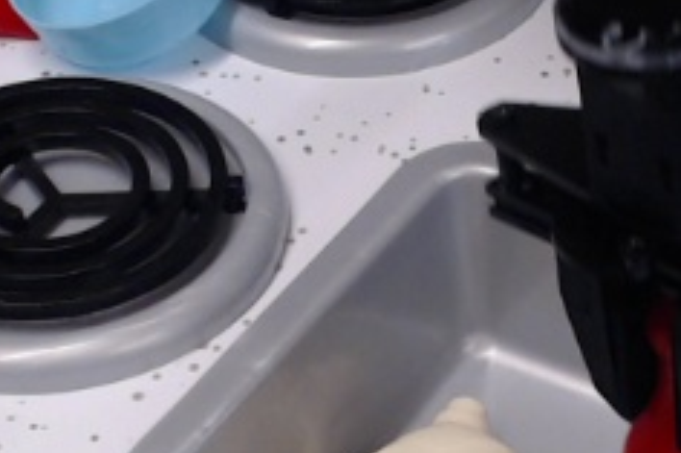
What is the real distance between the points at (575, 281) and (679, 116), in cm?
6.2
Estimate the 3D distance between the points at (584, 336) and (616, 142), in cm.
6.1
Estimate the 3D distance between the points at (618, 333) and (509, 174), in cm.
4.4
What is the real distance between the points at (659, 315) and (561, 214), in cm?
4.1
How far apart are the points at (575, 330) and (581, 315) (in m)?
0.007
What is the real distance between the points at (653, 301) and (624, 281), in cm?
1.7
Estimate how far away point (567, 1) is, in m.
0.337
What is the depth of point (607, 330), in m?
0.394
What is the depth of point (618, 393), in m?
0.410
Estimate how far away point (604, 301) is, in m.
0.388
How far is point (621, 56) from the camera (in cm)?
32.3
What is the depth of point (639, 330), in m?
0.406
